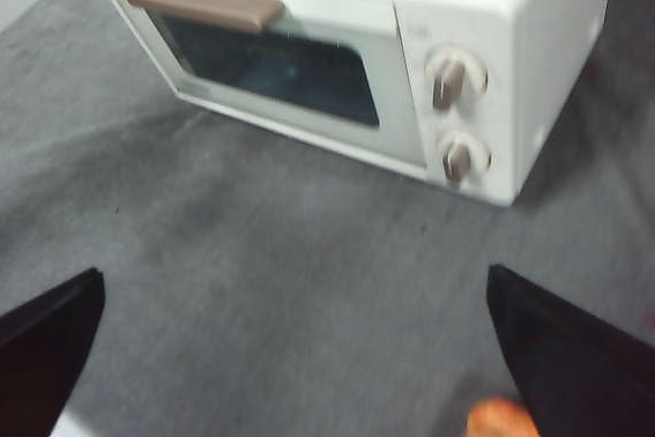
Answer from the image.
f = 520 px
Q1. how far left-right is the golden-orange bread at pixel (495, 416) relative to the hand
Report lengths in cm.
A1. right: 11.4cm

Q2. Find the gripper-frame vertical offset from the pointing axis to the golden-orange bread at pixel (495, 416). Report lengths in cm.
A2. down: 17.4cm

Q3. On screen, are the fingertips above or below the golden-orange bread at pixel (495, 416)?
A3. above

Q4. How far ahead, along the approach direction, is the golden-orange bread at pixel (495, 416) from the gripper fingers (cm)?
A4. ~12.1cm

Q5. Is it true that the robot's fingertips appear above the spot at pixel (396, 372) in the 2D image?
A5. yes

